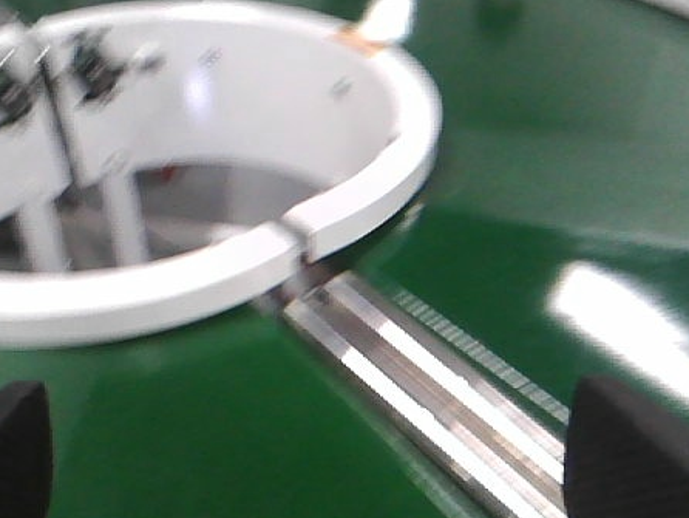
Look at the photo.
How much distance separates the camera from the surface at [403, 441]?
Somewhere near 20.2in.
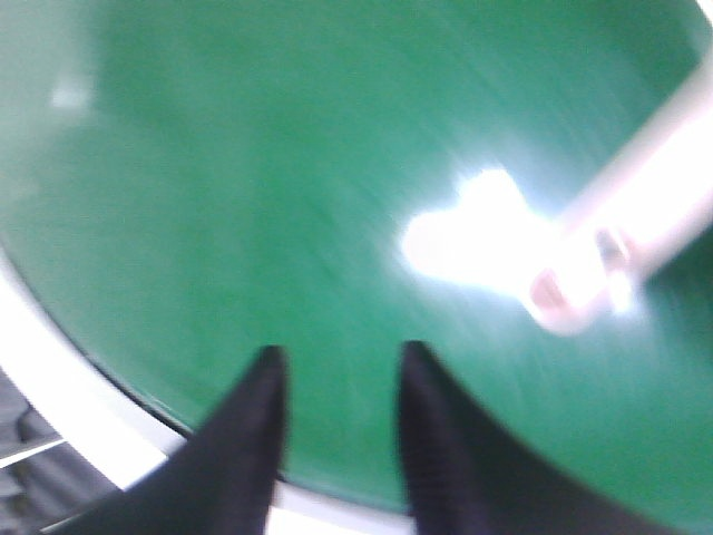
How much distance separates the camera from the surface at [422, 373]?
Somewhere near 4.1in.
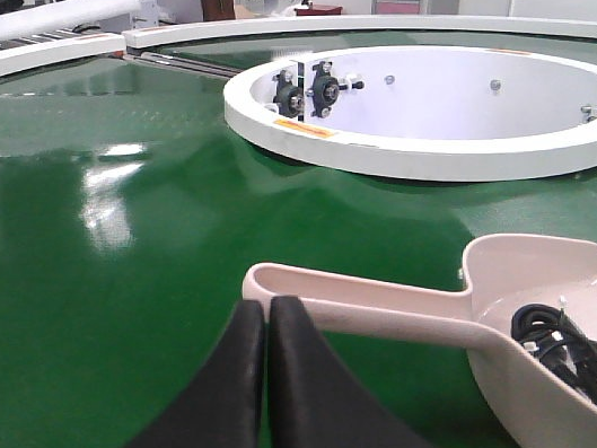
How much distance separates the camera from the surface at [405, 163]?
Somewhere near 23.0in.
